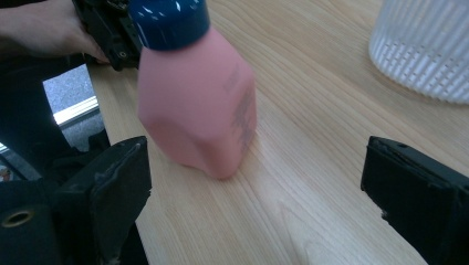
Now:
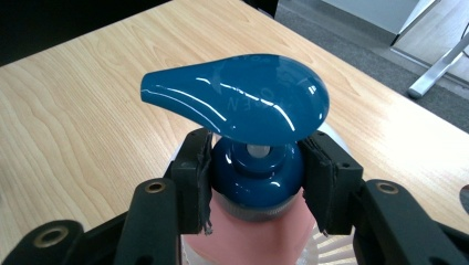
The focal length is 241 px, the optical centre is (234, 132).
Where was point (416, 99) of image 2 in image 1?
out of view
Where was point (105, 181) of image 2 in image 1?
[285, 33]
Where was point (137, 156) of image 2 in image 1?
[307, 20]
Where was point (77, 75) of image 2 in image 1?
out of view
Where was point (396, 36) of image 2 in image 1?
out of view
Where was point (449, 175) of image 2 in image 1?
out of view
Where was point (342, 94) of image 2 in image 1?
out of view
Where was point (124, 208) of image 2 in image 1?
[306, 47]
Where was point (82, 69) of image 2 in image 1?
out of view
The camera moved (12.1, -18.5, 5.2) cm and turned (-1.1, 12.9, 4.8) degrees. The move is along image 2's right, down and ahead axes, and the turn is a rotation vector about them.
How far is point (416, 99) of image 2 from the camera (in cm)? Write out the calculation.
In image 1: out of view, so can't triangulate
Estimated depth ≈ 115.8 cm
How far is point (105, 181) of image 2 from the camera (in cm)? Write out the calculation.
In image 1: (285, 33)
Lens distortion: small
With the camera's turn undone = (285, 33) rotated by (1.1, -12.9, -4.8) degrees = (222, 28)
Parallax in y = 28 - 181 = -153 px
Pixels from centre = 28 - 132 = -104 px
Depth = (focal length * move down - pixels from centre * move ahead) / parallax = (241 * (-18.5) - (-104) * 5.2) / (-153) = (-4458.5 - (-540.8)) / (-153) = -3917.7 / (-153) = 25.6 cm
